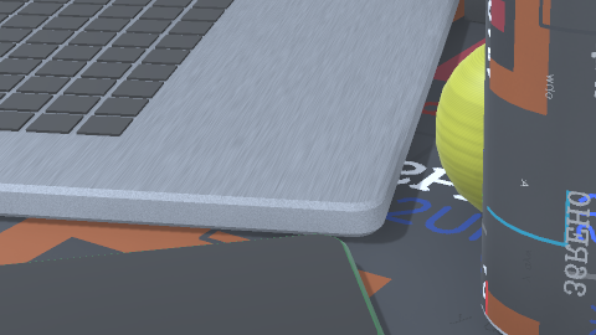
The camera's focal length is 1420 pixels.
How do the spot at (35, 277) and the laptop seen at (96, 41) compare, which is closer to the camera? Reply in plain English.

Closer: the spot at (35, 277)

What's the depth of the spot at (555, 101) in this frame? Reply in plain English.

It's about 349 millimetres away.

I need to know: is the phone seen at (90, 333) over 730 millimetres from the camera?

No

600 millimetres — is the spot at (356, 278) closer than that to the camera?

Yes

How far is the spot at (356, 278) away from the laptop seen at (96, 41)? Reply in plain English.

Looks like 233 millimetres.

